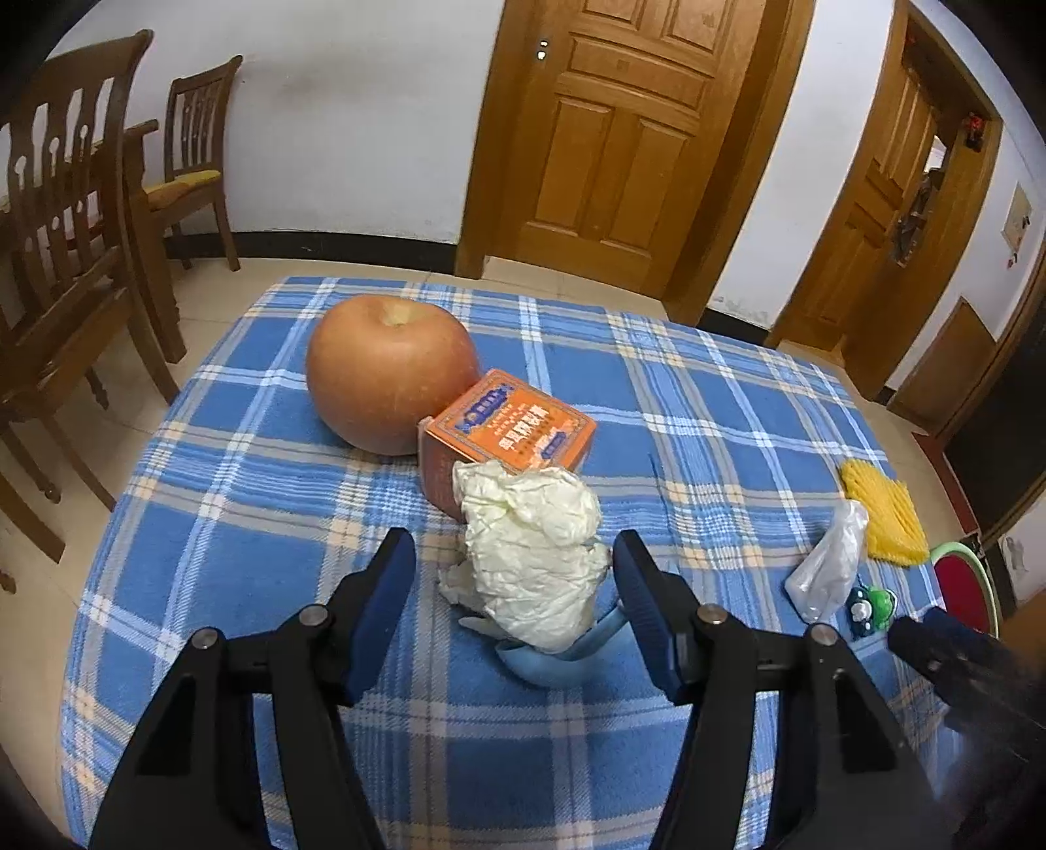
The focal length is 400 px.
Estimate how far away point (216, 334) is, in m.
1.030
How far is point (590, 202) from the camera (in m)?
1.380
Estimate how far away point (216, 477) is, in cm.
14.6
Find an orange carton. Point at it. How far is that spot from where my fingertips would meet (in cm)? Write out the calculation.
Where the fingertips would meet: at (517, 538), depth ≈ 13.1 cm
Orange carton: at (506, 420), depth ≈ 14.0 cm
Ahead = object depth - fingertip depth = 14.0 - 13.1 = 0.9 cm
Right of the fingertips ≈ -0.4 cm
Down from the fingertips ≈ -3.9 cm
Straight-line distance = √(ahead² + right² + down²) = √(0.9² + (-0.4)² + (-3.9)²) = 4.0 cm
